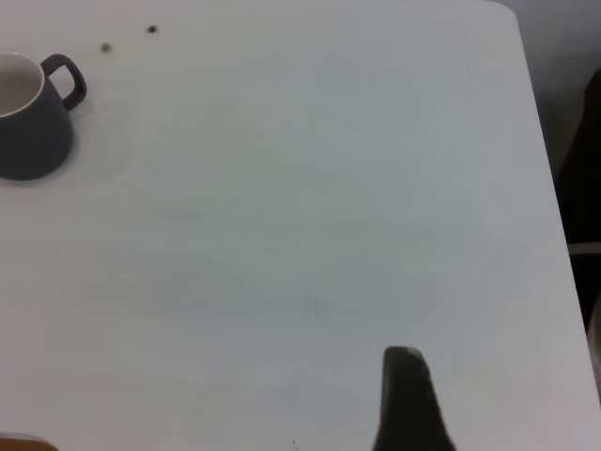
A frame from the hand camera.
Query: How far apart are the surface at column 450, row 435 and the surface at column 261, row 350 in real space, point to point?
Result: Roughly 16.0 cm
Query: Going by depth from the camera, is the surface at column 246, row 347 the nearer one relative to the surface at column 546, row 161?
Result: Yes
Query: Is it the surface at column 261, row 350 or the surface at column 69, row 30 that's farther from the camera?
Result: The surface at column 69, row 30
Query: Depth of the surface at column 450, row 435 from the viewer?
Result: Roughly 44.1 cm
